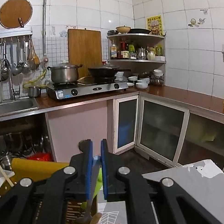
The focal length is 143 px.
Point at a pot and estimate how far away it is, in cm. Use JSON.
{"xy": [63, 73], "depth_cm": 114.0}
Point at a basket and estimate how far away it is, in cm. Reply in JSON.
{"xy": [35, 167], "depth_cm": 17.4}
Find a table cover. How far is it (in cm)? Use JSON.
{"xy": [199, 187], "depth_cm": 25.4}
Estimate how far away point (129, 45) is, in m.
1.661
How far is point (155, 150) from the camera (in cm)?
134.3
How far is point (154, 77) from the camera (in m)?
1.677
